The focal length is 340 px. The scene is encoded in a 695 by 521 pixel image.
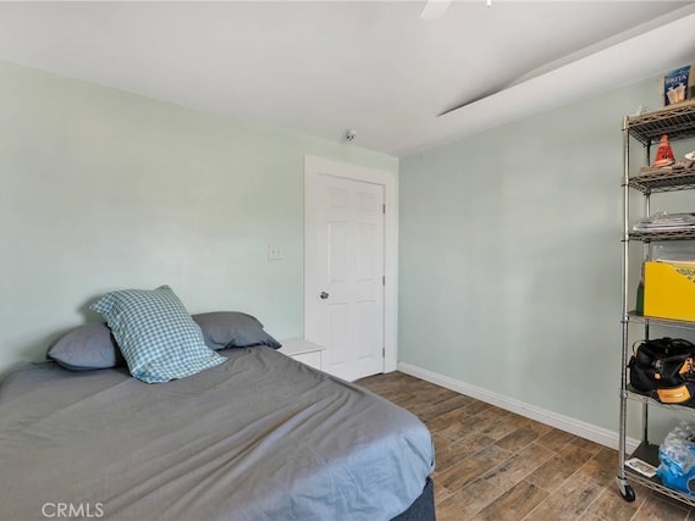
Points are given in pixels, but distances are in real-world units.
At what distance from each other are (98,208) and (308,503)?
211cm

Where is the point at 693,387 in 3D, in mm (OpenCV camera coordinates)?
(1621, 595, 1609)

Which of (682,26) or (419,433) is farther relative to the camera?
(682,26)

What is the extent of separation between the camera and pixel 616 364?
2.15 m

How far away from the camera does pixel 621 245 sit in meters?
2.10

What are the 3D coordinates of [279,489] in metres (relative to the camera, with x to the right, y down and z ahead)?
(-0.18, 0.60, 0.89)

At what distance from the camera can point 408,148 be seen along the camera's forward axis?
129 inches

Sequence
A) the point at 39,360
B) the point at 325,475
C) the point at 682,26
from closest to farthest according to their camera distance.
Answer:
the point at 325,475
the point at 682,26
the point at 39,360

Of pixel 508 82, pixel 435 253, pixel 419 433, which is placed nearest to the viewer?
pixel 419 433

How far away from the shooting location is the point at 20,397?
1.40m

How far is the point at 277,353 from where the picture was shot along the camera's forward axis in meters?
2.06

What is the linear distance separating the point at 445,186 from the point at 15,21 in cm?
295

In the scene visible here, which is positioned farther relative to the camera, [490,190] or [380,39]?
[490,190]

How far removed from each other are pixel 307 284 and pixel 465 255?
55.6 inches

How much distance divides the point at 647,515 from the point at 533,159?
7.08 ft

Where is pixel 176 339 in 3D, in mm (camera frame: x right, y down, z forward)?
(-869, 404, 1745)

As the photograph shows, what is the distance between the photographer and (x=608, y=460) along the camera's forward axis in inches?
79.7

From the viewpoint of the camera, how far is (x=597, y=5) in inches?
65.7

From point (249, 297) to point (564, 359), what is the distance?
234cm

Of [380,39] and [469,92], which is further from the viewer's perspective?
[469,92]

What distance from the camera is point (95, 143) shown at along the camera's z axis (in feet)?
6.90

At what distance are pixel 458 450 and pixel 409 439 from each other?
3.90 ft

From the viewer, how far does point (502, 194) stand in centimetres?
273
